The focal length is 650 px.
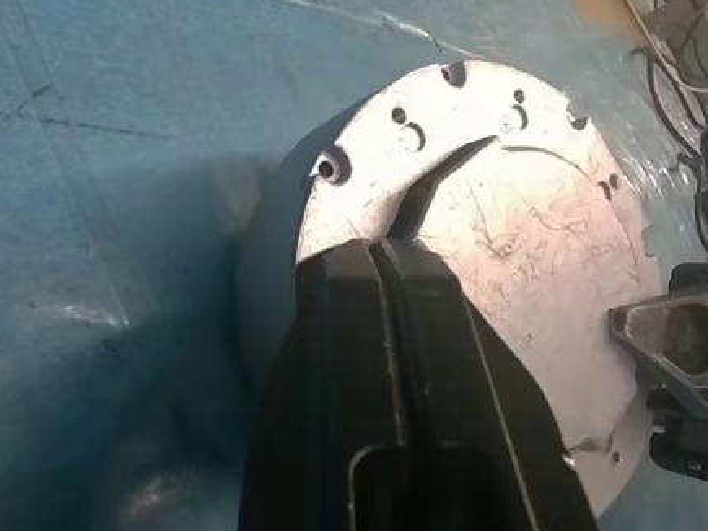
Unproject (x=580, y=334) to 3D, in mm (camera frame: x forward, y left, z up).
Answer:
(130, -44, -13)

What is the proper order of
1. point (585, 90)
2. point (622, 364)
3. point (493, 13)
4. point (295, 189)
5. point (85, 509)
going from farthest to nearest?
point (585, 90)
point (493, 13)
point (622, 364)
point (295, 189)
point (85, 509)

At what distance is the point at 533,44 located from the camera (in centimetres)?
39.3

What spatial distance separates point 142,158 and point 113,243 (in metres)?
0.02

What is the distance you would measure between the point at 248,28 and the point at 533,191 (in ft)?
0.30

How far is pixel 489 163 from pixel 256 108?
0.214 feet

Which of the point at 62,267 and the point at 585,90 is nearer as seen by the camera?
the point at 62,267

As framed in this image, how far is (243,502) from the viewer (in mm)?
61

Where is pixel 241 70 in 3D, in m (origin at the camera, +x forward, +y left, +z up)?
(0.161, 0.029, 0.050)

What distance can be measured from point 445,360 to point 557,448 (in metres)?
0.01

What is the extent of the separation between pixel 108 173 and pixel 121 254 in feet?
0.05

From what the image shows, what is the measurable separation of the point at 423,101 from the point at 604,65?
0.48 m

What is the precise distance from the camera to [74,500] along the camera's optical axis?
0.302 feet

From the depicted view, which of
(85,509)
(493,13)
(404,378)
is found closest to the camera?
(404,378)

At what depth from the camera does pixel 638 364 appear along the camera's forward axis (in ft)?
0.46

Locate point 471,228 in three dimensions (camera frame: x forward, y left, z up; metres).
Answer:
(0.118, -0.021, 0.007)

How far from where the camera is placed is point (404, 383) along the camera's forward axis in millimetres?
70

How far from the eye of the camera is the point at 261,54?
0.17 m

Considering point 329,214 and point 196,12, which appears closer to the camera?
point 329,214

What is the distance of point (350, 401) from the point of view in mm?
65

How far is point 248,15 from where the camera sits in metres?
0.17

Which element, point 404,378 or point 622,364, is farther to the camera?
point 622,364

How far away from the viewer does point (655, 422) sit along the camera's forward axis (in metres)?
0.14
